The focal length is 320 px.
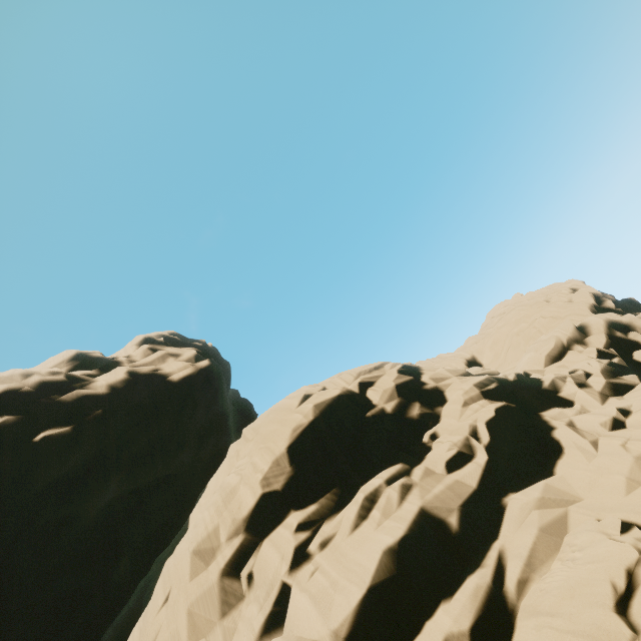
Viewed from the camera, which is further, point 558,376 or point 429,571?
point 558,376

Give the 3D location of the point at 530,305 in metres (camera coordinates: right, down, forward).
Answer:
(21.18, -1.47, 32.34)

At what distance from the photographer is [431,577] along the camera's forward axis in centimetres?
888

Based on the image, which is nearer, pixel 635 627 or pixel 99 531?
pixel 635 627

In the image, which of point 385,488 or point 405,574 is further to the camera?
point 385,488

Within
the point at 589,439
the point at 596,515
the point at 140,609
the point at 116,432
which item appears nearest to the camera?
the point at 596,515

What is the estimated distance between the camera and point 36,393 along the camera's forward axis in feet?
78.8

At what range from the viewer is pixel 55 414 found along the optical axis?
2286 cm

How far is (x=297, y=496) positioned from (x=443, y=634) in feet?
18.5

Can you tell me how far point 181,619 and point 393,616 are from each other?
677 centimetres

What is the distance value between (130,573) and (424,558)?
19.9 meters

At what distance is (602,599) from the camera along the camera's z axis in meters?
6.79

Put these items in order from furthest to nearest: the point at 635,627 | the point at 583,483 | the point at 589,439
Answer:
the point at 589,439, the point at 583,483, the point at 635,627

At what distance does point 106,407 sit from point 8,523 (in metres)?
8.47

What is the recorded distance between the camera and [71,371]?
30.2 meters

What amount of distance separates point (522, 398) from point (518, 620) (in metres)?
10.6

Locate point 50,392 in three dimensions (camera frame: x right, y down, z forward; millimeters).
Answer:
(-20607, 5467, 24469)

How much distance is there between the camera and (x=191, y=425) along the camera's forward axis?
28516 mm

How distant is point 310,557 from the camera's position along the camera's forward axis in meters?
9.88

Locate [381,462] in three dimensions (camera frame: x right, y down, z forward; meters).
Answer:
(2.55, 5.96, 13.48)

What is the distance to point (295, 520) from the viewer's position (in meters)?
10.7

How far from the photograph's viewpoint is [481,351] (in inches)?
1410

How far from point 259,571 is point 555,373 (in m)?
18.8
